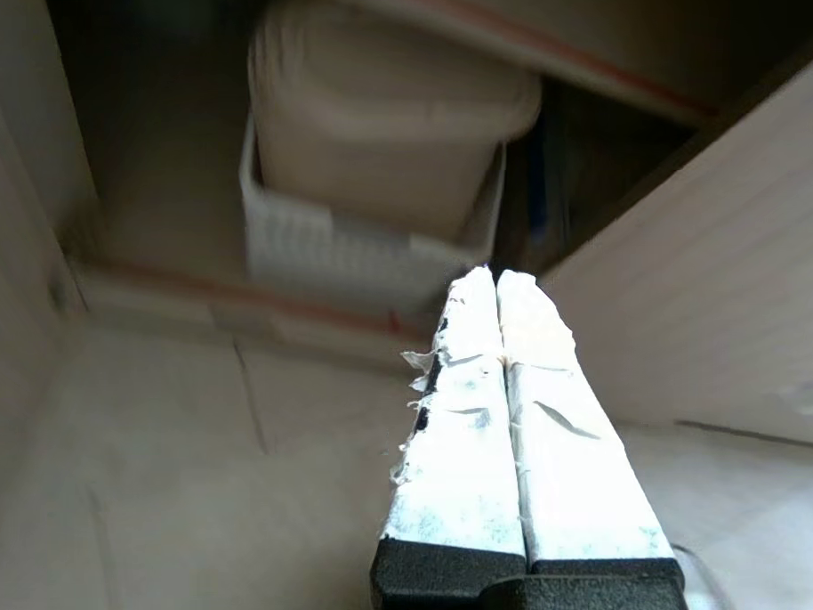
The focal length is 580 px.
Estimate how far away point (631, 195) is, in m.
0.386
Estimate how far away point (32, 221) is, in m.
0.438
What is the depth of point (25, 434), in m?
0.555
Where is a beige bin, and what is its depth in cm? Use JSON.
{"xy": [388, 109], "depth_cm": 45.8}
